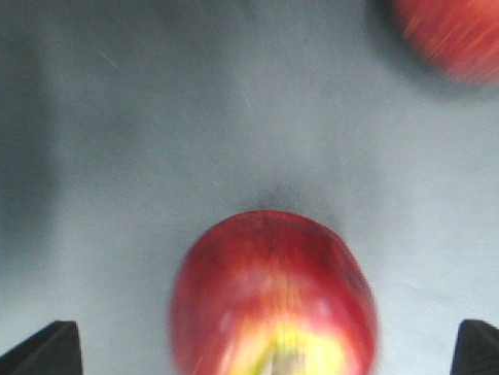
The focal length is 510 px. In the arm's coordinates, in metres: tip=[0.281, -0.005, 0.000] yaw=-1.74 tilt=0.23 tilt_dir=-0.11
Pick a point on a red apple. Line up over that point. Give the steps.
Red apple: pixel (485, 41)
Spot straight below the gripper: (267, 327)
Error right in the picture ≈ 0.069 m
Error up in the picture ≈ 0.086 m
Picture right, in the arm's axes = (cos(yaw), sin(yaw)) = (cos(-1.74), sin(-1.74)) = (-0.168, -0.986)
Picture up, in the arm's axes = (-sin(yaw), cos(yaw)) = (0.986, -0.168)
Move = error right × picture right + error up × picture up = 0.069 × (-0.168, -0.986) + 0.086 × (0.986, -0.168) = (0.073, -0.082) m
Goal = tip + move = (0.281, -0.005) + (0.073, -0.082) = (0.354, -0.087) m
Length of the move = √(0.073² + (-0.082)²) = 0.110 m
Lined up before moving (within 0.02 m)? 0.110 ≥ 0.02, so no
